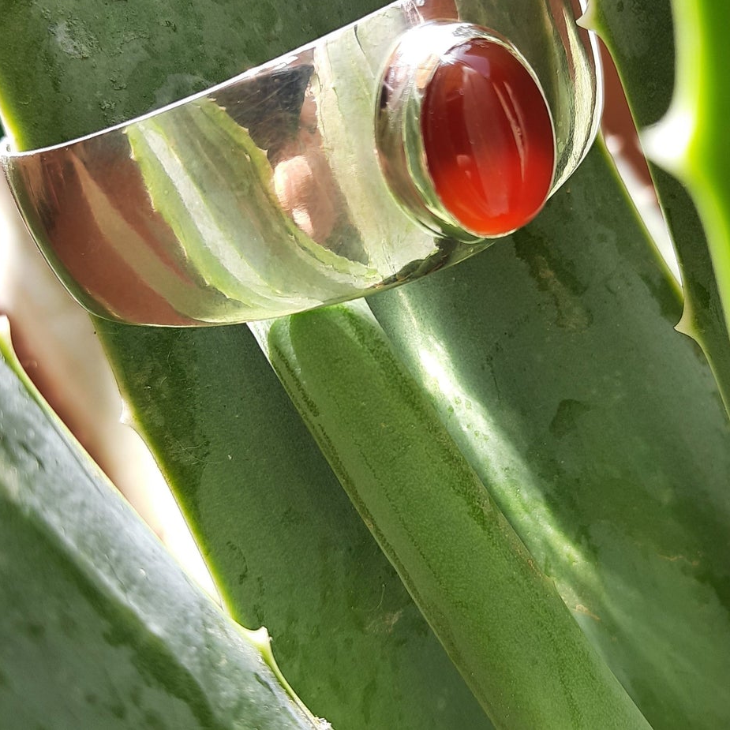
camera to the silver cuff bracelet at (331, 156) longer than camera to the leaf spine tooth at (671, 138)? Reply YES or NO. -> YES
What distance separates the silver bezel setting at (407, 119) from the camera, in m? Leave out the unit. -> 0.153
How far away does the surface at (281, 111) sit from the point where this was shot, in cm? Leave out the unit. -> 15.3
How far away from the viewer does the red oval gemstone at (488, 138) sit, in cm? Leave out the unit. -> 15.2
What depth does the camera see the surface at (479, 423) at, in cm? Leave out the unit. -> 20.7
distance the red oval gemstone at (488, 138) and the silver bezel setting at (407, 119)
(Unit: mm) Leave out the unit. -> 8
